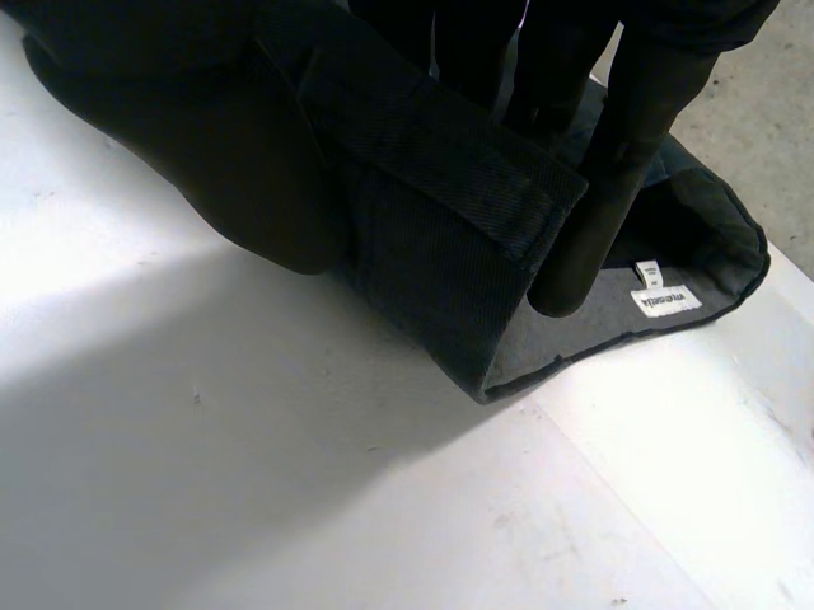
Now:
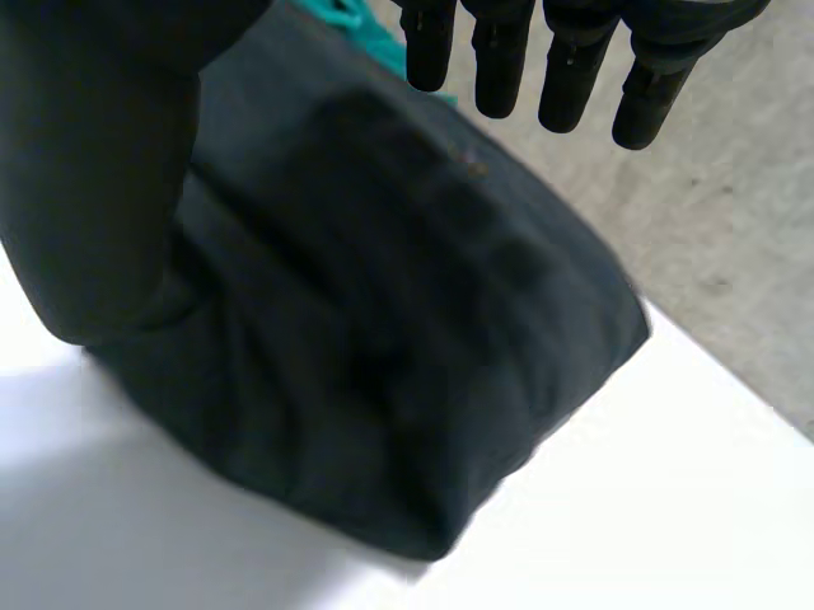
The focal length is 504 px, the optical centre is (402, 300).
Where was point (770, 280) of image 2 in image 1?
[772, 74]
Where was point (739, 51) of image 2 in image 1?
out of view
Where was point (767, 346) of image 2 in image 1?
[757, 155]
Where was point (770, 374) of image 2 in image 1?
[755, 187]
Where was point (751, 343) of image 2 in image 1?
[739, 153]
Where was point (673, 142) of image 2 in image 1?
out of view
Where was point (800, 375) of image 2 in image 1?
[788, 186]
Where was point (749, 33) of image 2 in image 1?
out of view
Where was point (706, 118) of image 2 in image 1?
out of view
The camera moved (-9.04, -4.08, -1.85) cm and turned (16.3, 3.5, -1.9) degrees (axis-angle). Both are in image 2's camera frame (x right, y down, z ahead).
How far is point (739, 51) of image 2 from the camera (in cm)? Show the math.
In image 1: out of view, so can't triangulate
Depth ~ 61.1 cm
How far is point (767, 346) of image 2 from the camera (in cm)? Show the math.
In image 1: (757, 155)
Lens distortion: small
With the camera's turn undone = (757, 155) rotated by (-16.3, -3.5, 1.9) degrees = (703, 315)
Shift in x = 703 - 767 = -64 px
Pixels from centre = 703 - 402 = 301 px
Depth = (focal length * move right - pixels from centre * move ahead) / shift = (504 * (-9.04) - 301 * (-1.85)) / (-64) = (-4556.16 - (-556.85)) / (-64) = -3999.31 / (-64) = 62.5 cm
